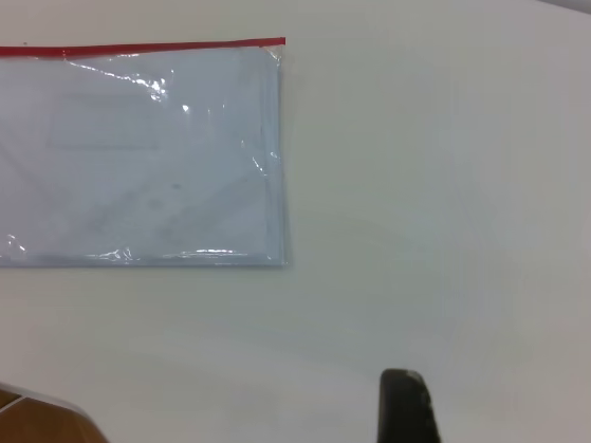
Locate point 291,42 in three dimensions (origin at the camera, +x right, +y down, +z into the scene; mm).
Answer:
(-4, -178, 648)

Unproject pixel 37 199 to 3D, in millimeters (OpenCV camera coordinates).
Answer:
(-212, -18, 532)

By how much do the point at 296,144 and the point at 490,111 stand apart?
19.3cm

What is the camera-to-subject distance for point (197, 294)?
1.645 feet

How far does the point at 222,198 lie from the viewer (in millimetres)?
548

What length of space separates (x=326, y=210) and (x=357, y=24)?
0.749 ft

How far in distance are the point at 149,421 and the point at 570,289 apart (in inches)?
13.73

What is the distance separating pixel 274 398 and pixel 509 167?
302 millimetres

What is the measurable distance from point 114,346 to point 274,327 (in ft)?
0.39

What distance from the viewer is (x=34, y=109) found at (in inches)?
22.78

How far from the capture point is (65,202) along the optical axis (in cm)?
53.3

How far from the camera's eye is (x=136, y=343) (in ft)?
1.57

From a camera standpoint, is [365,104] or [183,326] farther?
[365,104]

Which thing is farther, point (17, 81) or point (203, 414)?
point (17, 81)

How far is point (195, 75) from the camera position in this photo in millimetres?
614

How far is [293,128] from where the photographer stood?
0.59 meters

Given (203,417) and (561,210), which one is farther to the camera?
(561,210)

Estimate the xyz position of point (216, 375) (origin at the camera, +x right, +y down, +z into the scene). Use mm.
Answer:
(-58, 113, 470)

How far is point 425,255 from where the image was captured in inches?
21.14

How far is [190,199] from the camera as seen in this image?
1.787 ft

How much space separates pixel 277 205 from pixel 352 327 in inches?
4.88
